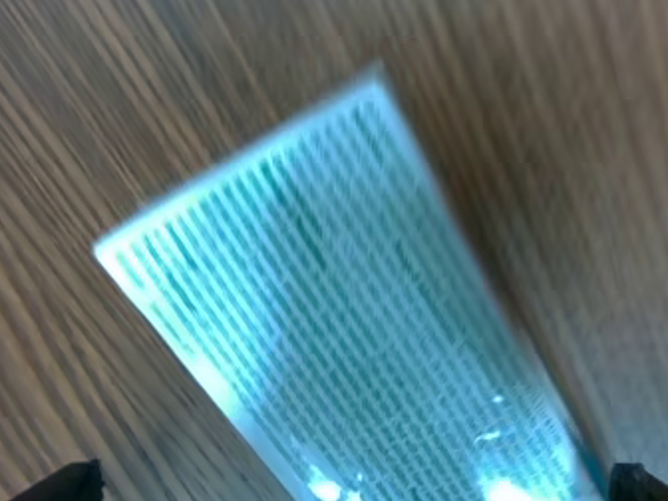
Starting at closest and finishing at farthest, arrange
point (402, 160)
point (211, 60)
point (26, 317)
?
point (402, 160) < point (211, 60) < point (26, 317)

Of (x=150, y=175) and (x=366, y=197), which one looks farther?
(x=150, y=175)

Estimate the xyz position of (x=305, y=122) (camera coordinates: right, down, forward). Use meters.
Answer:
(-0.004, -0.018, 0.092)

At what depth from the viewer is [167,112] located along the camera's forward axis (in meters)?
0.116

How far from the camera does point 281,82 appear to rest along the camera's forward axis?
0.371 feet

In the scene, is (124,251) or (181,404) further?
(181,404)

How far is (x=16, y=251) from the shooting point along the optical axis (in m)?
0.127

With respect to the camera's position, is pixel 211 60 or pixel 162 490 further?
pixel 162 490

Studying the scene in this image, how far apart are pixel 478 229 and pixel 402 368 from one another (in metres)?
0.034

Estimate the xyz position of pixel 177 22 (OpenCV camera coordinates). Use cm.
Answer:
(-2.6, -3.8, 11.0)

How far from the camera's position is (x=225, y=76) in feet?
0.371

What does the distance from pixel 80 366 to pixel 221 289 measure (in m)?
0.055

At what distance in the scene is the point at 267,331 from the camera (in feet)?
0.333

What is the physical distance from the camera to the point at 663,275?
0.125 m

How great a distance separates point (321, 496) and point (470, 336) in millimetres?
40

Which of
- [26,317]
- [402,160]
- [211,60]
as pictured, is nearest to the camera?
[402,160]

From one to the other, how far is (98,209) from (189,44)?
1.40 inches

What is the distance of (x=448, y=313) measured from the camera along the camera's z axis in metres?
0.098

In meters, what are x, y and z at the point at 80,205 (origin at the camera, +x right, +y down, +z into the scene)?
(-0.047, -0.008, 0.123)

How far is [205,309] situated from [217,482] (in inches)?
2.51

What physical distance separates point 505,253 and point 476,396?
0.106ft

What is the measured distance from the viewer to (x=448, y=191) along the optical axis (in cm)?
11.9

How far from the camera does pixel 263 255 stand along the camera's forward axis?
97 mm
